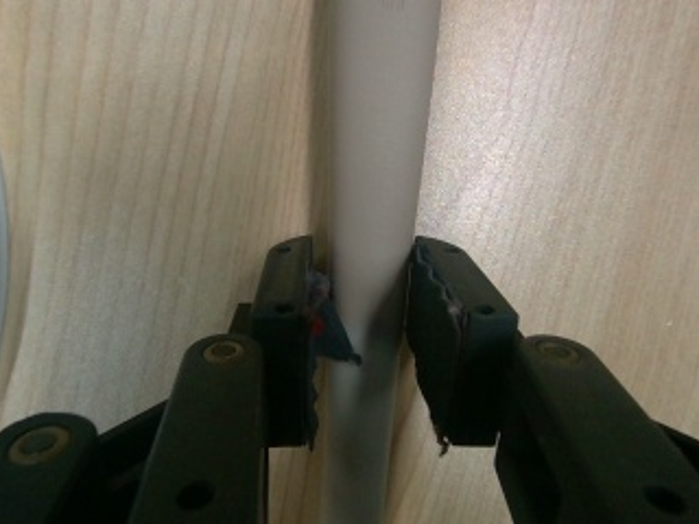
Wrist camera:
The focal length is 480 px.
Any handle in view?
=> Yes.
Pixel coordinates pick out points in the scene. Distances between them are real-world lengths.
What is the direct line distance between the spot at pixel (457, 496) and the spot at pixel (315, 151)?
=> A string stretched from the spot at pixel (457, 496) to the spot at pixel (315, 151) would measure 9.2 cm.
